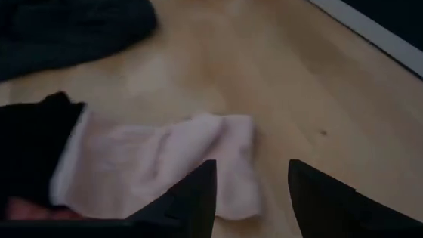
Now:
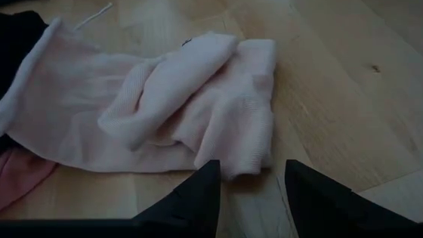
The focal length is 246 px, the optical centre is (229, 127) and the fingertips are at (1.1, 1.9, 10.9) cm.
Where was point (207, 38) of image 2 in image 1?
[203, 118]
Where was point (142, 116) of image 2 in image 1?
[161, 182]
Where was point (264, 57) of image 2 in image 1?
[245, 131]
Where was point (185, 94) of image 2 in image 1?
[191, 163]
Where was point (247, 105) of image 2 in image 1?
[238, 169]
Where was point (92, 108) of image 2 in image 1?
[116, 172]
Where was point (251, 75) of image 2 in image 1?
[237, 146]
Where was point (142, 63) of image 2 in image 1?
[154, 136]
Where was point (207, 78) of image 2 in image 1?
[205, 150]
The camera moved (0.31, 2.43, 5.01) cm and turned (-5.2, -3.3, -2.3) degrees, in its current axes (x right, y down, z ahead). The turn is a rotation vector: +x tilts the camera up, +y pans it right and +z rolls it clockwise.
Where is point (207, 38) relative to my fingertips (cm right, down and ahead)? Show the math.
Same point in image 1: (203, 118)
Lens distortion: small
Corrected for the turn = (203, 118) rotated by (5.2, 3.3, 2.3) degrees = (218, 95)
Parallax in y = 95 - 38 = 57 px
Pixels from centre = 95 - 127 = -32 px
Depth = (focal length · move down - pixels from centre · move ahead) / parallax = (246 · 2.43 - (-32) · 5.01) / 57 = (597.78 - (-160.32)) / 57 = 758.1 / 57 = 13.3 cm
Right of the camera = (x - centre x) · depth / focal length = (207 - 229) · 13.3 / 246 = -1.2 cm
Down from the camera = (y - centre y) · depth / focal length = (38 - 127) · 13.3 / 246 = -4.8 cm
From the fingertips = (right, down, depth) - fingertips = (-1.2, -4.8, 13.3) - (1.1, 1.9, 10.9) = (-2.3, -6.7, 2.4) cm
Between the fingers? no
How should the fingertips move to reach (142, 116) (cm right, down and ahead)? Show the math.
Same point in image 1: (161, 182)
Lens distortion: small
Corrected for the turn = (161, 182) rotated by (5.2, 3.3, 2.3) degrees = (175, 156)
Parallax in y = 156 - 116 = 40 px
Pixels from centre = 156 - 127 = 29 px
Depth = (focal length · move down - pixels from centre · move ahead) / parallax = (246 · 2.43 - 29 · 5.01) / 40 = (597.78 - 145.29) / 40 = 452.49 / 40 = 11.3 cm
Right of the camera = (x - centre x) · depth / focal length = (142 - 229) · 11.3 / 246 = -4.0 cm
Down from the camera = (y - centre y) · depth / focal length = (116 - 127) · 11.3 / 246 = -0.5 cm
From the fingertips = (right, down, depth) - fingertips = (-4.0, -0.5, 11.3) - (1.1, 1.9, 10.9) = (-5.1, -2.4, 0.4) cm
Between the fingers? no
